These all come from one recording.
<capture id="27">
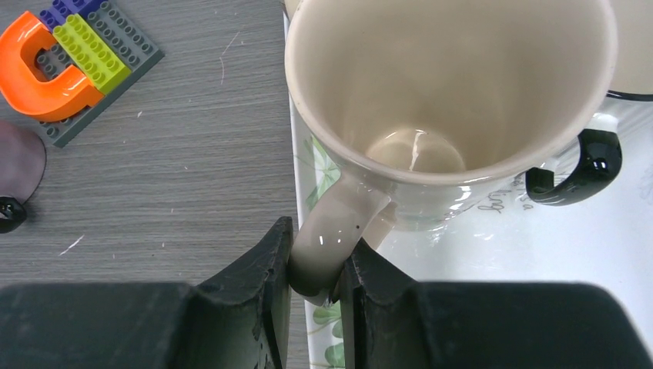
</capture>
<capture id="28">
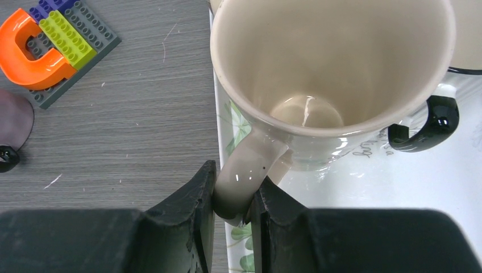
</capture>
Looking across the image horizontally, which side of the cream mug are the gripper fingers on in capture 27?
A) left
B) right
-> A)
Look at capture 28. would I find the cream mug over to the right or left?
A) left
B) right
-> B)
